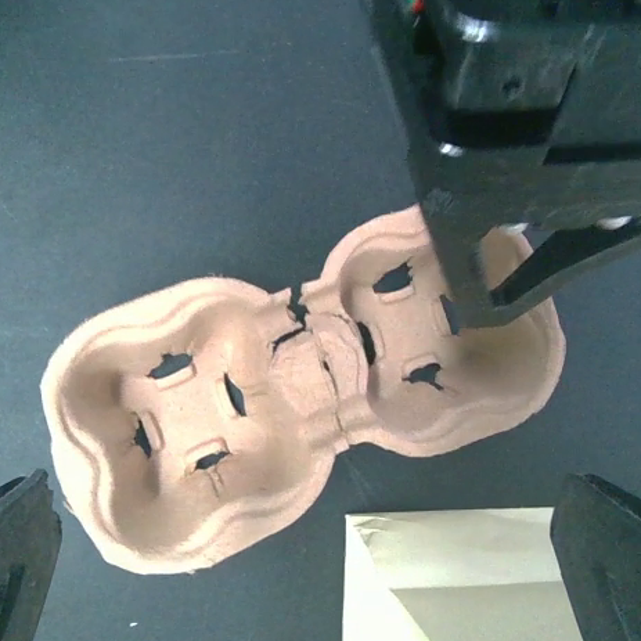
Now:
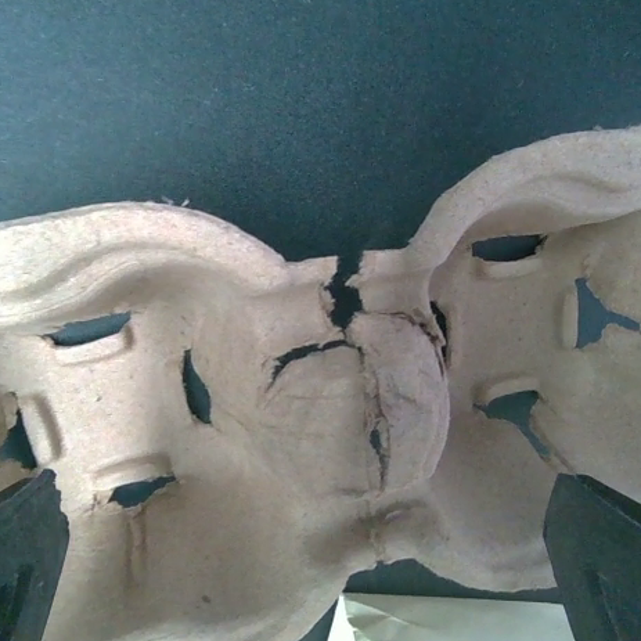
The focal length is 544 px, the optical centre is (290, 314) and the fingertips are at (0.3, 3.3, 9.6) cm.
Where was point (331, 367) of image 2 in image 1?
[298, 340]
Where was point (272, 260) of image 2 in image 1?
[261, 293]
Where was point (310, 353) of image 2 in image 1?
[288, 338]
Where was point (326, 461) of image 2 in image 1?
[305, 383]
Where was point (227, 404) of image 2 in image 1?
[253, 386]
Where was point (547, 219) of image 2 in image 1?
[389, 257]
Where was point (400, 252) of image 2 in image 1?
[318, 281]
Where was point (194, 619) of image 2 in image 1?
[258, 495]
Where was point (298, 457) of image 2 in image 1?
[292, 385]
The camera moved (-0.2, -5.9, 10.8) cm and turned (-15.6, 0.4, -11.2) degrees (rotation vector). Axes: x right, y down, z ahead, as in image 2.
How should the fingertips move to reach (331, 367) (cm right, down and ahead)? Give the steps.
Match in image 1: (298, 340)
Lens distortion: small
Corrected for the turn = (298, 340) rotated by (15.6, -0.4, 11.2) degrees = (304, 191)
Disparity in y = 191 - 367 = -176 px
Pixels from centre = 191 - 314 = -123 px
Depth = (focal length * move down - pixels from centre * move ahead) / disparity = (544 * (-5.9) - (-123) * 10.8) / (-176) = (-3209.6 - (-1328.4)) / (-176) = -1881.2 / (-176) = 10.7 cm
Right of the camera = (x - centre x) * depth / focal length = (331 - 290) * 10.7 / 544 = 0.8 cm
Down from the camera = (y - centre y) * depth / focal length = (367 - 314) * 10.7 / 544 = 1.0 cm
Offset = (right, down, depth) - fingertips = (0.8, 1.0, 10.7) - (0.3, 3.3, 9.6) = (0.5, -2.3, 1.1) cm
Would closing now pinch that exact spot? no
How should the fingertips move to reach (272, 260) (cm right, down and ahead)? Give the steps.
Match in image 1: (261, 293)
Lens distortion: small
Corrected for the turn = (261, 293) rotated by (15.6, -0.4, 11.2) degrees = (276, 134)
Disparity in y = 134 - 260 = -126 px
Pixels from centre = 134 - 314 = -180 px
Depth = (focal length * move down - pixels from centre * move ahead) / disparity = (544 * (-5.9) - (-180) * 10.8) / (-126) = (-3209.6 - (-1944)) / (-126) = -1265.6 / (-126) = 10.0 cm
Right of the camera = (x - centre x) * depth / focal length = (272 - 290) * 10.0 / 544 = -0.3 cm
Down from the camera = (y - centre y) * depth / focal length = (260 - 314) * 10.0 / 544 = -1.0 cm
Offset = (right, down, depth) - fingertips = (-0.3, -1.0, 10.0) - (0.3, 3.3, 9.6) = (-0.6, -4.3, 0.4) cm
Would closing now pinch that exact spot? no
